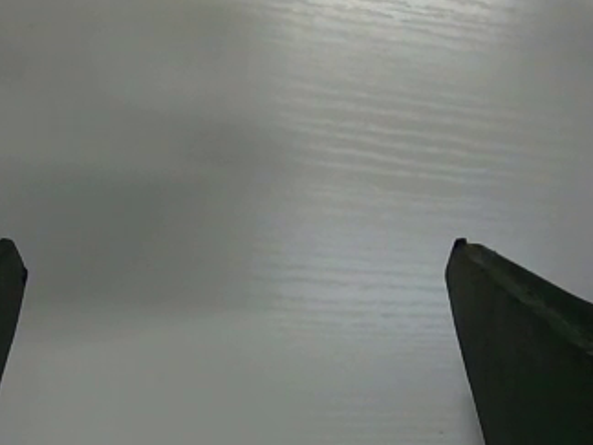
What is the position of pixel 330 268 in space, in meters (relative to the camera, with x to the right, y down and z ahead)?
(0.011, 0.015, 0.236)

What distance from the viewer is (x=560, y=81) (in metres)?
0.227

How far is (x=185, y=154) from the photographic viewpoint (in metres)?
0.213

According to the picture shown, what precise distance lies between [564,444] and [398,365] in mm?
159

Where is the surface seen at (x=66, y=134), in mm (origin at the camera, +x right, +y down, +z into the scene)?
(-67, -25, 204)

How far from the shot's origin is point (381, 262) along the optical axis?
23.8 centimetres

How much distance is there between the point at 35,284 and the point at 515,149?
15.7 cm

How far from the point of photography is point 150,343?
9.17 inches

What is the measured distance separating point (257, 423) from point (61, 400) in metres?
0.066

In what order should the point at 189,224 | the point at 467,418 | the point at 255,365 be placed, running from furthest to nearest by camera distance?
the point at 467,418 > the point at 255,365 > the point at 189,224

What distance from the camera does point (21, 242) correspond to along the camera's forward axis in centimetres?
21.3

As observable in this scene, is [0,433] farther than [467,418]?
No

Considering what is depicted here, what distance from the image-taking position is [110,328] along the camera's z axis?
0.228 m

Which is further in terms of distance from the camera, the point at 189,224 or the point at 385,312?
the point at 385,312

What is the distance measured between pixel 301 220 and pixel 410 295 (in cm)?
4.8

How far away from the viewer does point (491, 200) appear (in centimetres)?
23.8

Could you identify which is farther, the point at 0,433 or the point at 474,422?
the point at 474,422

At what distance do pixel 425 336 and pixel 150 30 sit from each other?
13.7cm

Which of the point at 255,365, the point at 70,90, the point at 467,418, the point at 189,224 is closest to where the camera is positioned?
the point at 70,90

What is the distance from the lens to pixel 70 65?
197 millimetres

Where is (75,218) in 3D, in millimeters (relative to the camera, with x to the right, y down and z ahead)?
(-66, -1, 213)

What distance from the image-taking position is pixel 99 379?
0.234 m

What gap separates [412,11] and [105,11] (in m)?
0.089
